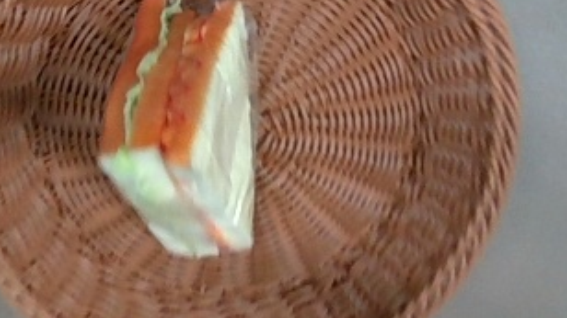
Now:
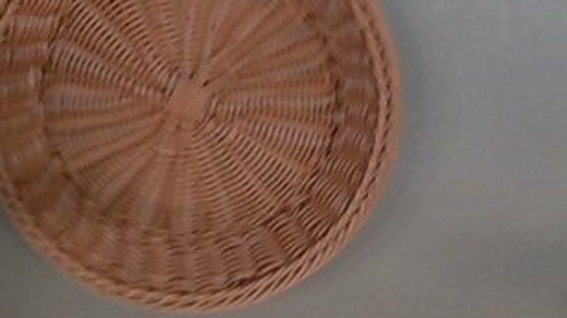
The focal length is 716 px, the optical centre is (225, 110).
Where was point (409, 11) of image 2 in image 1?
[519, 80]
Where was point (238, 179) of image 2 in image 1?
[268, 235]
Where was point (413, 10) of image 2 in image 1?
[524, 79]
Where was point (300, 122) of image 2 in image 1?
[363, 183]
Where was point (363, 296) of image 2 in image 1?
out of view
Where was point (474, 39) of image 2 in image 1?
out of view
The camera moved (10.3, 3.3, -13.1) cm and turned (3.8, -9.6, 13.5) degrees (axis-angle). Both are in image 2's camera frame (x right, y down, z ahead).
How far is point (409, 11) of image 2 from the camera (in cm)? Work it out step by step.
Same point in image 1: (519, 80)
Lens distortion: small
With the camera's turn undone = (519, 80) rotated by (-3.8, 9.6, -13.5) degrees = (657, 38)
Parallax in x = 657 - 409 = 248 px
Pixels from centre = 657 - 225 = 432 px
Depth = (focal length * move right - pixels from centre * move ahead) / parallax = (716 * 10.3 - 432 * (-13.1)) / 248 = (7374.8 - (-5659.2)) / 248 = 13034 / 248 = 52.6 cm
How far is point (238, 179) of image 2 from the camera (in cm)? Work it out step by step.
Same point in image 1: (268, 235)
Lens distortion: small
With the camera's turn undone = (268, 235) rotated by (-3.8, 9.6, -13.5) degrees = (426, 260)
Parallax in x = 426 - 238 = 188 px
Pixels from centre = 426 - 225 = 201 px
Depth = (focal length * move right - pixels from centre * move ahead) / parallax = (716 * 10.3 - 201 * (-13.1)) / 188 = (7374.8 - (-2633.1)) / 188 = 10007.9 / 188 = 53.2 cm
